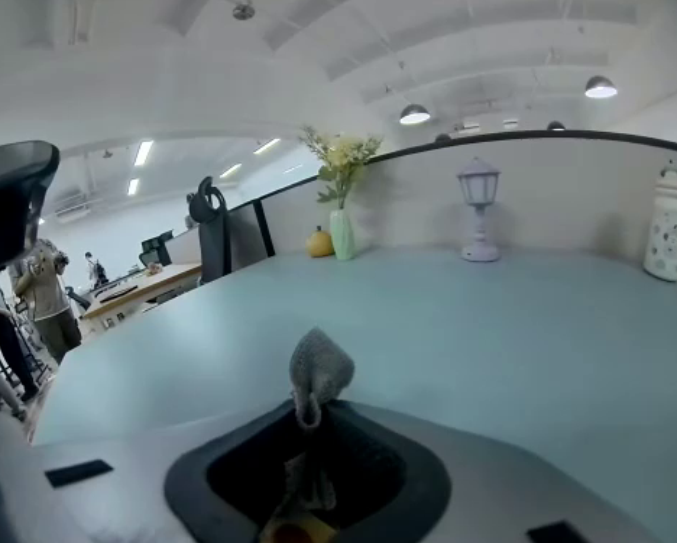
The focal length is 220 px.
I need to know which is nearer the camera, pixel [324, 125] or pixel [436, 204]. Pixel [436, 204].
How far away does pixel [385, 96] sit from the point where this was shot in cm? 415 centimetres.
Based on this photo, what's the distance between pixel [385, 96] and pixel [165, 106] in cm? 431 centimetres.
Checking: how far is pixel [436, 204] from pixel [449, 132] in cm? 604 centimetres.
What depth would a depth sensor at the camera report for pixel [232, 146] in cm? 435 centimetres.
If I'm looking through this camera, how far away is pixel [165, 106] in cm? 173 centimetres.
